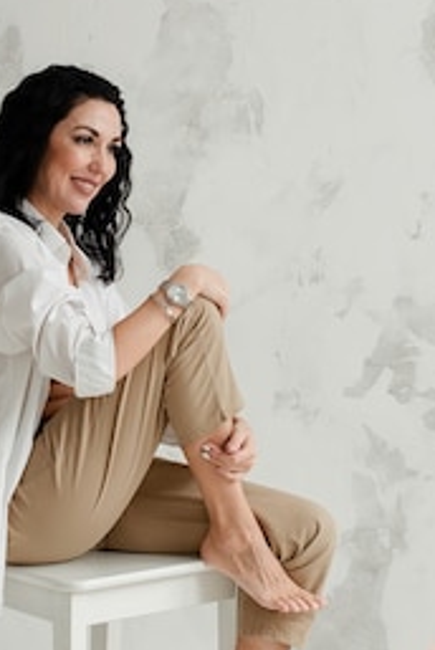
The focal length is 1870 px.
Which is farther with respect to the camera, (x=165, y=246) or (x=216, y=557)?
(x=165, y=246)

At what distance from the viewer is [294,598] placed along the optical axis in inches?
99.4

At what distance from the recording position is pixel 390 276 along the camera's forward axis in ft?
11.2

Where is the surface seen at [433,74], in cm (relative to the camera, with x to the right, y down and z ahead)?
(39, -46, 341)

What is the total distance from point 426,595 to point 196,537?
1.01m

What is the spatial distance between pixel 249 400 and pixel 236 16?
0.70 meters

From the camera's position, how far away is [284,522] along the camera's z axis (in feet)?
8.36

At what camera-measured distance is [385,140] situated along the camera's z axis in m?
3.41

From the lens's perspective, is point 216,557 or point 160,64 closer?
point 216,557

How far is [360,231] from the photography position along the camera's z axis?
3417mm

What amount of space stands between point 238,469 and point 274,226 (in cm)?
99

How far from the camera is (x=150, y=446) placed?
8.41 feet

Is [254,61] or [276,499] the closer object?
[276,499]

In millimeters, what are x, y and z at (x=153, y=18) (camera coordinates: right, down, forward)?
(-117, -555, 3371)

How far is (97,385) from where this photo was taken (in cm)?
245

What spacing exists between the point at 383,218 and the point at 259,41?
394 millimetres

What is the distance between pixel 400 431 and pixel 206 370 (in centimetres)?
101

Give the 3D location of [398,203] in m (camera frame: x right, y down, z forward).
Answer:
(0.33, -0.22, 3.42)

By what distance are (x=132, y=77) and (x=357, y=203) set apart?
1.54 ft

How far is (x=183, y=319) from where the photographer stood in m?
2.50

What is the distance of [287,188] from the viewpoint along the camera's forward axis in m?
3.41
